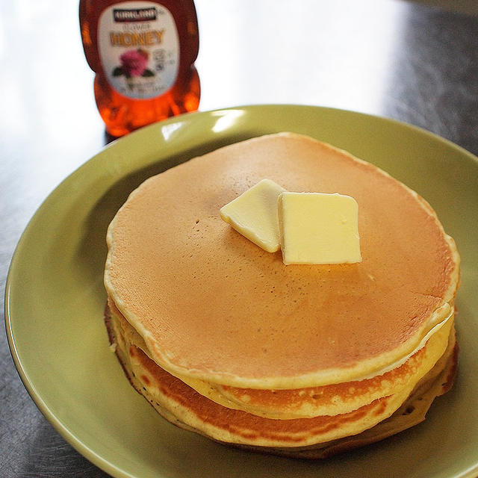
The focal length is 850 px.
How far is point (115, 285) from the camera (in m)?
0.351
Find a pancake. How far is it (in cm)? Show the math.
Position in the image: (278, 312)
Edges: (107, 264), (454, 345)
Size in pixels = √((454 − 107)² + (345 − 264)²) = 356 px
Real size ≈ 14.4 cm
Distance = focal length × real size / size in pixels = 850 × 14.4 / 356 = 34.4 cm
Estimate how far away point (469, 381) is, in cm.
35.4
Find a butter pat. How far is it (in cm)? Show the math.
Position in the image: (319, 228)
Edges: (278, 215), (358, 241)
Size in pixels = √((358 − 278)² + (241 − 215)²) = 84 px
Real size ≈ 3.4 cm
Distance = focal length × real size / size in pixels = 850 × 3.4 / 84 = 34.4 cm
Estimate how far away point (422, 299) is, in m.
0.347
